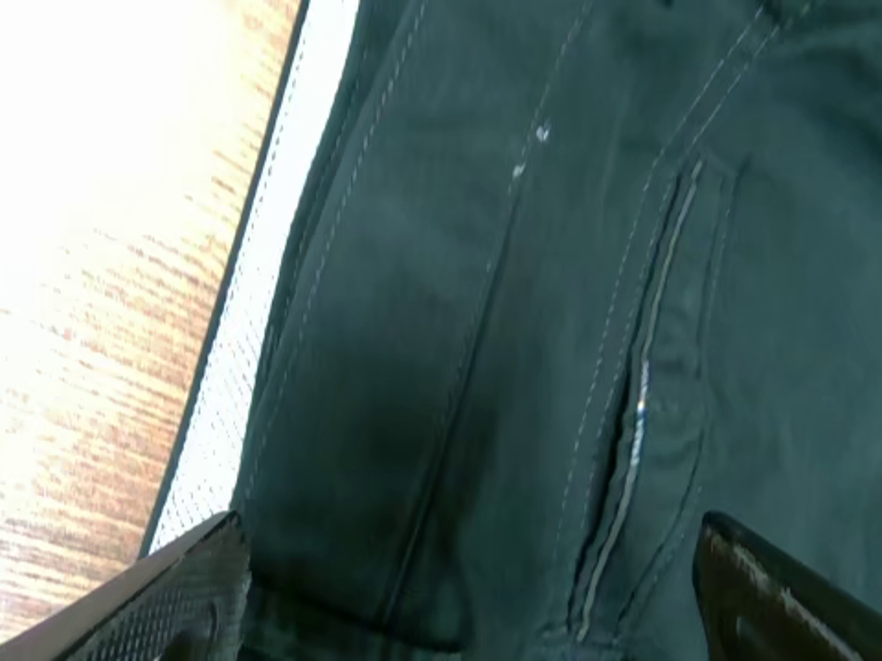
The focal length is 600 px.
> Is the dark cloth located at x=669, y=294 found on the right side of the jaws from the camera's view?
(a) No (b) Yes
(b) Yes
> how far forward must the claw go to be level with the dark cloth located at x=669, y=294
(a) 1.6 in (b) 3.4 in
(b) 3.4 in
